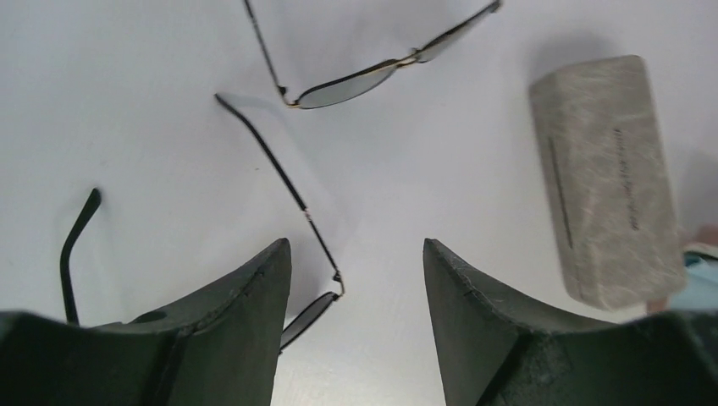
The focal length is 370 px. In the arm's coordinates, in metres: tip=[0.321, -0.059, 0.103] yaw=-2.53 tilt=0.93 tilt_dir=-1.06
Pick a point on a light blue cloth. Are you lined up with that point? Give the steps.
Light blue cloth: at (696, 298)
Where the gripper would land if lowered straight down: (339, 238)
Error right in the picture ≈ 0.267 m
Error up in the picture ≈ -0.047 m
Picture right, in the arm's axes = (cos(yaw), sin(yaw)) = (cos(-2.53), sin(-2.53)) = (-0.819, -0.574)
Picture up, in the arm's axes = (-sin(yaw), cos(yaw)) = (0.574, -0.819)
Move = error right × picture right + error up × picture up = 0.267 × (-0.819, -0.574) + (-0.047) × (0.574, -0.819) = (-0.246, -0.115) m
Goal = tip + move = (0.321, -0.059) + (-0.246, -0.115) = (0.075, -0.174) m
Length of the move = √((-0.246)² + (-0.115)²) = 0.272 m
Lined up (within 0.02 m)? 0.272 ≥ 0.02, so no
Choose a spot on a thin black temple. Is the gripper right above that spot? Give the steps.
Thin black temple: at (93, 202)
Where the gripper would land if lowered straight down: (339, 238)
Error right in the picture ≈ -0.150 m
Error up in the picture ≈ 0.022 m
Picture right, in the arm's axes = (cos(yaw), sin(yaw)) = (cos(-2.53), sin(-2.53)) = (-0.819, -0.574)
Picture up, in the arm's axes = (-sin(yaw), cos(yaw)) = (0.574, -0.819)
Move = error right × picture right + error up × picture up = -0.150 × (-0.819, -0.574) + 0.022 × (0.574, -0.819) = (0.135, 0.068) m
Goal = tip + move = (0.321, -0.059) + (0.135, 0.068) = (0.456, 0.009) m
Length of the move = √(0.135² + 0.068²) = 0.151 m
Lined up (within 0.02 m)? 0.151 ≥ 0.02, so no
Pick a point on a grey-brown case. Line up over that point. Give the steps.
Grey-brown case: at (592, 103)
Where the gripper would land if lowered straight down: (339, 238)
Error right in the picture ≈ 0.157 m
Error up in the picture ≈ 0.086 m
Picture right, in the arm's axes = (cos(yaw), sin(yaw)) = (cos(-2.53), sin(-2.53)) = (-0.819, -0.574)
Picture up, in the arm's axes = (-sin(yaw), cos(yaw)) = (0.574, -0.819)
Move = error right × picture right + error up × picture up = 0.157 × (-0.819, -0.574) + 0.086 × (0.574, -0.819) = (-0.079, -0.161) m
Goal = tip + move = (0.321, -0.059) + (-0.079, -0.161) = (0.242, -0.220) m
Length of the move = √((-0.079)² + (-0.161)²) = 0.179 m
Lined up before moving (within 0.02 m)? 0.179 ≥ 0.02, so no
